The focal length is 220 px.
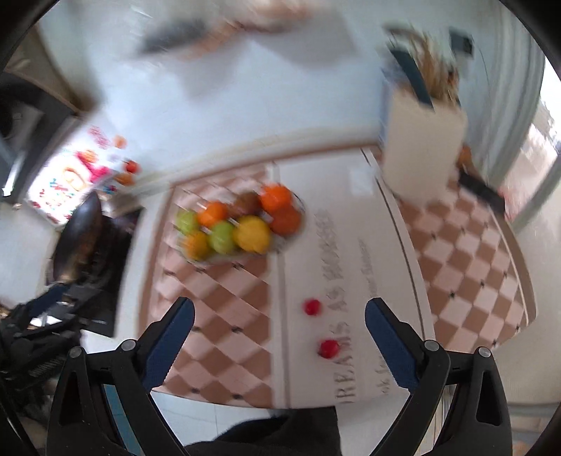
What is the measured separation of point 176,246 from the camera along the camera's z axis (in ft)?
1.548

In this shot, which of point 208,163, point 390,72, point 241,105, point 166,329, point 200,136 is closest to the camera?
point 166,329

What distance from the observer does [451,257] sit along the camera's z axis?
0.313 m

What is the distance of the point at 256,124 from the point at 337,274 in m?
0.395

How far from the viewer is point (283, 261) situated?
0.393 meters

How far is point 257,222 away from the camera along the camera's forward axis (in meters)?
0.369

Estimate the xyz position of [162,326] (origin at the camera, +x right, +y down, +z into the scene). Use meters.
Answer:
(-0.051, 0.039, 0.080)

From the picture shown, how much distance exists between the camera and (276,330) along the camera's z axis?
13.08 inches

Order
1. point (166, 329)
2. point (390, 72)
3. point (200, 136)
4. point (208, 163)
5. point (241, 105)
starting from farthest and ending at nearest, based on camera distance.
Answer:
1. point (208, 163)
2. point (200, 136)
3. point (241, 105)
4. point (390, 72)
5. point (166, 329)

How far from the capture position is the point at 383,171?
1.373 ft

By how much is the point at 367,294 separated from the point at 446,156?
281mm

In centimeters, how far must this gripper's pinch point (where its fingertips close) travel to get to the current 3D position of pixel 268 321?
23.8

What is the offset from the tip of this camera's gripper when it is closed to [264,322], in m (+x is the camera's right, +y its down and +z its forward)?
(-0.026, 0.104, 0.215)

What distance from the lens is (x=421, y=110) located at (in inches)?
9.43

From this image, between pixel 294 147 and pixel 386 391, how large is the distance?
0.571 meters

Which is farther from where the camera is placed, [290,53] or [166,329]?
[290,53]

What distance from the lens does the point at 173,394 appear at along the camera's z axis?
297mm

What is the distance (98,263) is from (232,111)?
530 millimetres

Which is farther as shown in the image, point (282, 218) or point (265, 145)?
point (265, 145)

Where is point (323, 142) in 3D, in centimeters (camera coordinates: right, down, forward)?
(11.5, -25.0, 52.2)

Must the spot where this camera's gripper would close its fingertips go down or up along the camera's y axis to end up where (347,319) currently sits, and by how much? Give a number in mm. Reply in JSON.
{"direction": "down", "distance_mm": 92}

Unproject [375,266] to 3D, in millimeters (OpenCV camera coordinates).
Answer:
(167, 49, 348)

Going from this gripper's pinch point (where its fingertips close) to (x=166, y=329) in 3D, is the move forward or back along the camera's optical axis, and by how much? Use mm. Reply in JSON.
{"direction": "back", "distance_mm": 51}

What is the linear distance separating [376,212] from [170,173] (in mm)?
570

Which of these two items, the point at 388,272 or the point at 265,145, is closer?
the point at 388,272

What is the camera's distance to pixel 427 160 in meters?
0.294

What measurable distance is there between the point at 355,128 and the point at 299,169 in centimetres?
19.0
